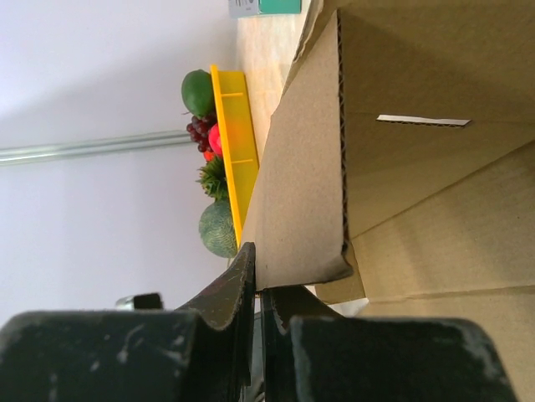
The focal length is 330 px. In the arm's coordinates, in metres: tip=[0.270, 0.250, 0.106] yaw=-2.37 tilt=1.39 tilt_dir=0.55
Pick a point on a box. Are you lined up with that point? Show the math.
Box: pixel (413, 201)
Going straight down, the gripper lands at: (441, 223)
Error right in the image ≈ -0.020 m
Error up in the image ≈ 0.000 m
Image right, in the arm's axes = (cos(yaw), sin(yaw)) = (cos(-2.37), sin(-2.37)) = (-0.717, -0.697)
Image up, in the arm's axes = (-sin(yaw), cos(yaw)) = (0.697, -0.717)
Move = error right · image right + error up · image up = -0.020 · (-0.717, -0.697) + 0.000 · (0.697, -0.717) = (0.014, 0.014) m
New position = tip + move = (0.270, 0.250) + (0.014, 0.014) = (0.284, 0.264) m
Distance to move = √(0.014² + 0.014²) = 0.01980 m
Lined up (within 0.02 m)? 0.01980 < 0.02, so yes
